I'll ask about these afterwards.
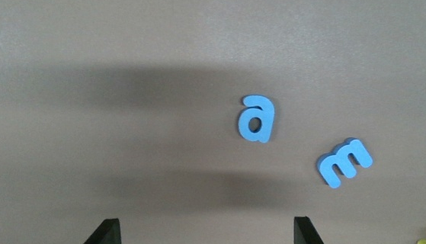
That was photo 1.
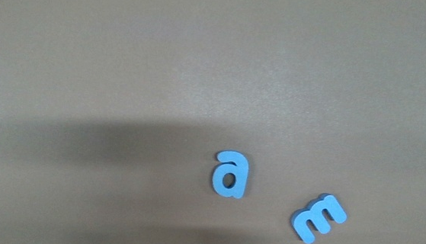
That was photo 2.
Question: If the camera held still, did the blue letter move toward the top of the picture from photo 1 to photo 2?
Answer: no

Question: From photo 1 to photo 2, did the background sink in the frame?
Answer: yes

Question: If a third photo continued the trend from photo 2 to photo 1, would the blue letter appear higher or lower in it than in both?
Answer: higher

